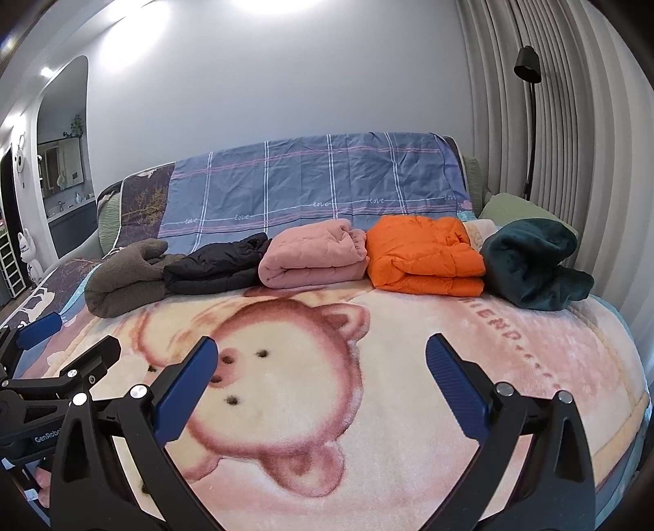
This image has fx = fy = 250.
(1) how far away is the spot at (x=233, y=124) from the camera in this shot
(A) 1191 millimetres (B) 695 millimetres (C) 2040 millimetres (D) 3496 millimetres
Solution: A
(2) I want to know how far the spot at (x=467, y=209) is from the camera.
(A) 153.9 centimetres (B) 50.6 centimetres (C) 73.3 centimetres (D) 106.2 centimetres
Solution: D
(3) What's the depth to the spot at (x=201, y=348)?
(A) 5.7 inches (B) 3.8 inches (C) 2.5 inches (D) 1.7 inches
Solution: B
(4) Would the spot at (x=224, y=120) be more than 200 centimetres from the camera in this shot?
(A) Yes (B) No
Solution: B
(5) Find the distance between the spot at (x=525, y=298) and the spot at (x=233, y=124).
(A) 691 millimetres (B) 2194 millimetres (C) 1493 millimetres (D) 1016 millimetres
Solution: C
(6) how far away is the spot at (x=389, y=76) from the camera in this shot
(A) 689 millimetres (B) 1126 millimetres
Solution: B
